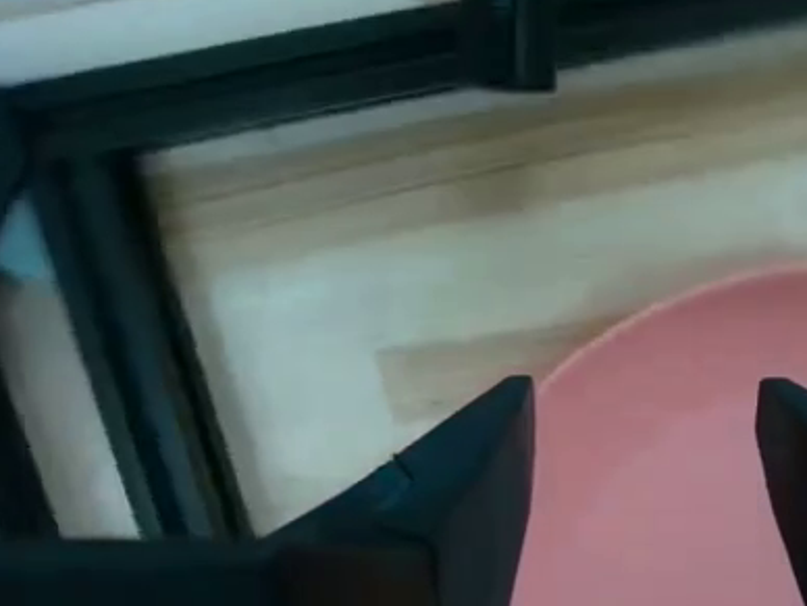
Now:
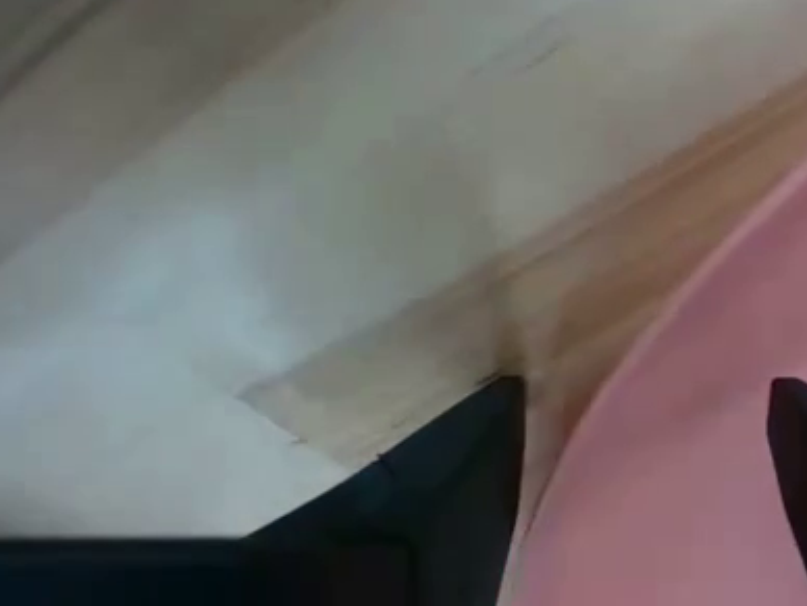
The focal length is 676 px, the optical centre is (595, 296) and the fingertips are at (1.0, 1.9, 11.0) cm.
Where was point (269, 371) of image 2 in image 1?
[397, 344]
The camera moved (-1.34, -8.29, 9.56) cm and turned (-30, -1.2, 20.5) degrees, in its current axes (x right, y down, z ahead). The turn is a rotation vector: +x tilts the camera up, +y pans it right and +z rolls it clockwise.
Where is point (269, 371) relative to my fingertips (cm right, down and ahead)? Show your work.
Match in image 1: (397, 344)
Lens distortion: small
With the camera's turn undone = (397, 344) rotated by (30, 1.2, -20.5) degrees = (362, 50)
Parallax in y = 50 - 371 = -321 px
Pixels from centre = 50 - 296 = -246 px
Depth = (focal length × move down - pixels from centre × move ahead) / parallax = (676 × (-8.29) - (-246) × 9.56) / (-321) = (-5604.04 - (-2351.76)) / (-321) = -3252.28 / (-321) = 10.1 cm
Right of the camera = (x - centre x) × depth / focal length = (269 - 595) × 10.1 / 676 = -4.9 cm
Down from the camera = (y - centre y) × depth / focal length = (371 - 296) × 10.1 / 676 = 1.1 cm
From the fingertips = (right, down, depth) - fingertips = (-4.9, 1.1, 10.1) - (1.0, 1.9, 11.0) = (-5.9, -0.8, -0.9) cm
Would closing now pinch that exact spot? no
